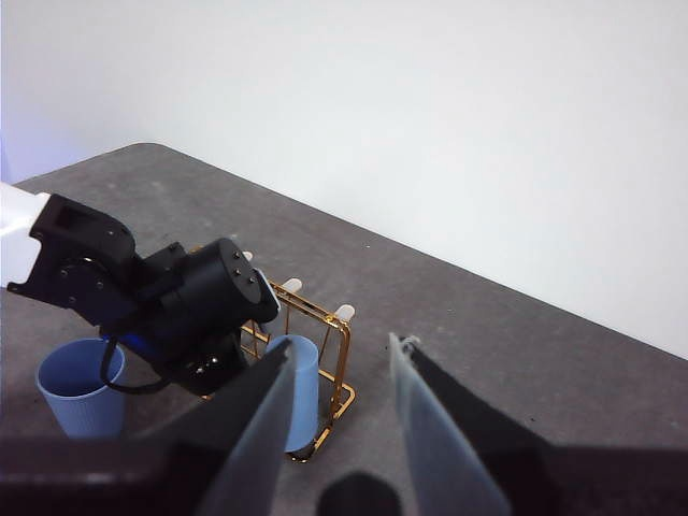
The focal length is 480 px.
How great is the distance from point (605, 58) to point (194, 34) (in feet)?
2.382

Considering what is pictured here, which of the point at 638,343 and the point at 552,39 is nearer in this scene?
the point at 552,39

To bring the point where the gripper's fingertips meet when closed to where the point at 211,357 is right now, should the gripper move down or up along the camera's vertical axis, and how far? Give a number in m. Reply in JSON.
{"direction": "down", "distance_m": 0.049}

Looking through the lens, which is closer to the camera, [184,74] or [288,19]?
[288,19]

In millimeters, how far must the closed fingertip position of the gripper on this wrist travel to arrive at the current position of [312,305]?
400

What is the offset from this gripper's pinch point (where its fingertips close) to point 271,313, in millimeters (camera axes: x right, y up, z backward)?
(-67, -21, -266)

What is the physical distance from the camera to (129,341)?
34.5 centimetres

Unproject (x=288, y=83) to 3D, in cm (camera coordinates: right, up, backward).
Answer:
(-11.9, 32.4, -90.7)

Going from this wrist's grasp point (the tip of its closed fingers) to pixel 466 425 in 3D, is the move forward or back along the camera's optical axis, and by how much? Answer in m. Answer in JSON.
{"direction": "back", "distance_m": 0.048}

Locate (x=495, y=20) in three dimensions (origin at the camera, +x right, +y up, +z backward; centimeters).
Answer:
(20.5, 33.9, -70.1)

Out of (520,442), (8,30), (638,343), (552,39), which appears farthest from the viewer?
(8,30)

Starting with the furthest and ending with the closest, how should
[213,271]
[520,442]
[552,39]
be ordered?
[552,39] > [213,271] > [520,442]

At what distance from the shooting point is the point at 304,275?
2.750 feet

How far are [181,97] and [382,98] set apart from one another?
1.535ft

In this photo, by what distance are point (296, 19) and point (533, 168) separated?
0.472 m

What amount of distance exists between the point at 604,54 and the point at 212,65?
69.5 cm

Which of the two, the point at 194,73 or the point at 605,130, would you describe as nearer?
the point at 605,130

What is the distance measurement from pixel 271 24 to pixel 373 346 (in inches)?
23.17

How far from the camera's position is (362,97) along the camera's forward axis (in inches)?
33.64

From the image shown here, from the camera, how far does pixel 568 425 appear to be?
0.667 metres

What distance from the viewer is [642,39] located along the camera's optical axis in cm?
63.2

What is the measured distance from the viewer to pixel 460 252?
3.017 ft

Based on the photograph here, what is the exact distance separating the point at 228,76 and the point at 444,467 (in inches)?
38.88

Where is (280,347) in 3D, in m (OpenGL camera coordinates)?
(-0.018, -0.022, -0.118)

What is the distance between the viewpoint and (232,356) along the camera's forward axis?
37.3 centimetres

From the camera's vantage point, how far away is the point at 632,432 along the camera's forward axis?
0.671 m

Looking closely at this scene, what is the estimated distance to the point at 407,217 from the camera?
0.936 meters
